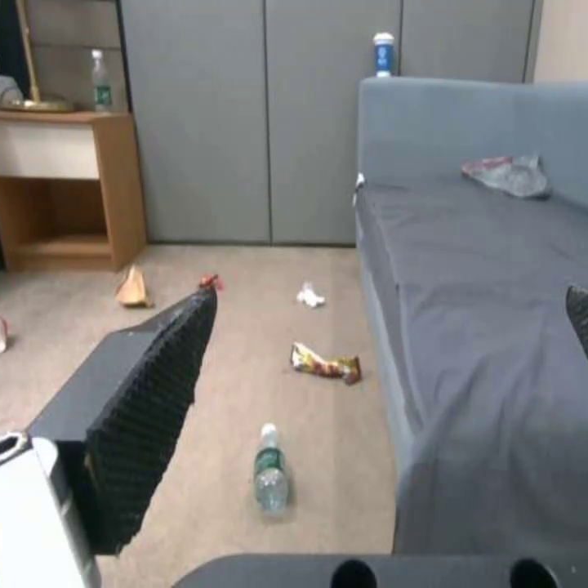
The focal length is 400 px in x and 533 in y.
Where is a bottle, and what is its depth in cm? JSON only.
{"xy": [272, 483], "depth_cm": 70.2}
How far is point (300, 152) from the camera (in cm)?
178.7
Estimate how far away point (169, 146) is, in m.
1.729
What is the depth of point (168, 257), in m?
1.725
